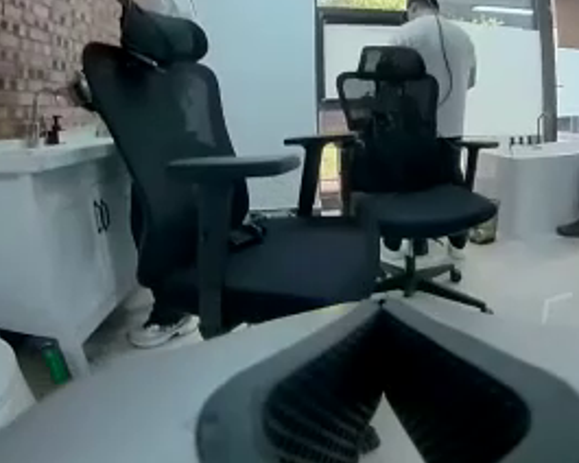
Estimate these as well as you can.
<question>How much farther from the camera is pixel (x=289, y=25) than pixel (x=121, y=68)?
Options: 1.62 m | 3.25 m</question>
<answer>1.62 m</answer>
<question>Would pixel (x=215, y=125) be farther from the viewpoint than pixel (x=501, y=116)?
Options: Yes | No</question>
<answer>No</answer>
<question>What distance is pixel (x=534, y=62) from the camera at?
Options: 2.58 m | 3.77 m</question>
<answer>2.58 m</answer>
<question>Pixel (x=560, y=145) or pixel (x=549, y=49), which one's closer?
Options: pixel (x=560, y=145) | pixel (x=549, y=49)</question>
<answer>pixel (x=560, y=145)</answer>
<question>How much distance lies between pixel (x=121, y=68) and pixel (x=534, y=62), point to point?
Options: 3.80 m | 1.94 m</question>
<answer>3.80 m</answer>
